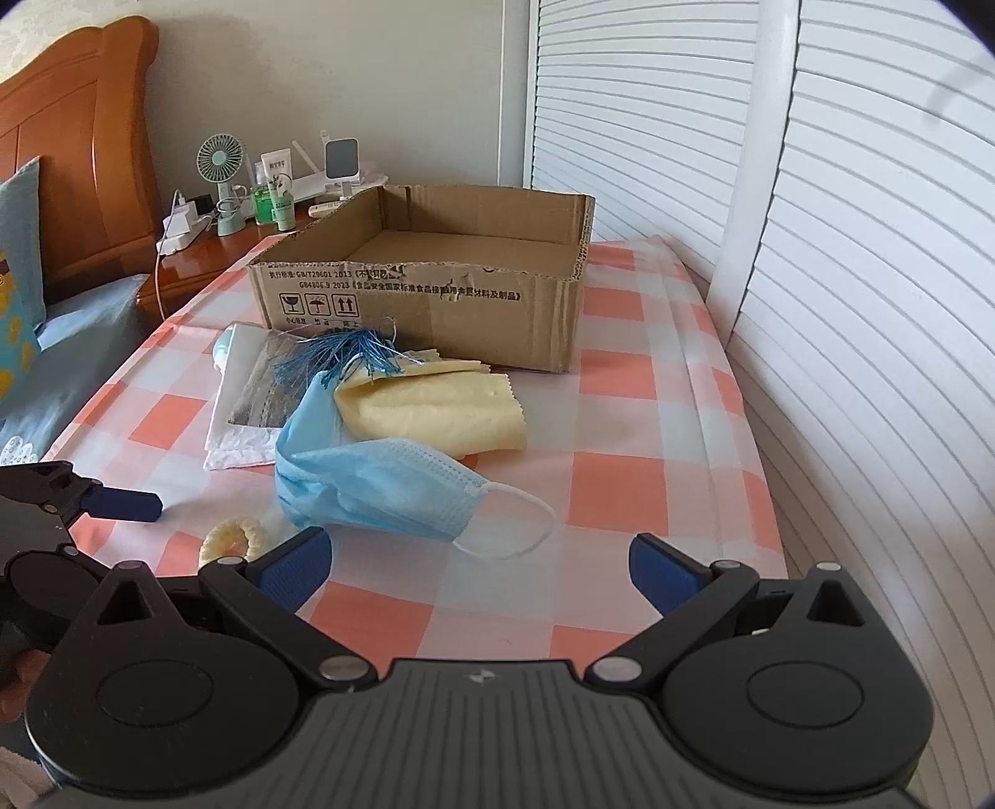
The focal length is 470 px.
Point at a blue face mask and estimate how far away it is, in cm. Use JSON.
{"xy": [388, 484], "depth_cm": 20.0}
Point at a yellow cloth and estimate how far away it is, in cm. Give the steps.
Location: (451, 406)
Edge pixels: (339, 383), (524, 420)
Apparent size = sqrt((524 - 339)**2 + (420 - 383)**2) = 189 px
True size ~ 10.8 cm
Depth = focal length * true size / apparent size = 470 * 10.8 / 189 = 26.9 cm
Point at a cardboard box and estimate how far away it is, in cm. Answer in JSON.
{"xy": [474, 271], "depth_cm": 28.5}
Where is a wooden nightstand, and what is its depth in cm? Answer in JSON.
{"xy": [188, 271], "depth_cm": 66.1}
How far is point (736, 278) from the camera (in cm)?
39.3
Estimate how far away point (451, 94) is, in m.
0.871
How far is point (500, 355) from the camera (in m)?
0.326
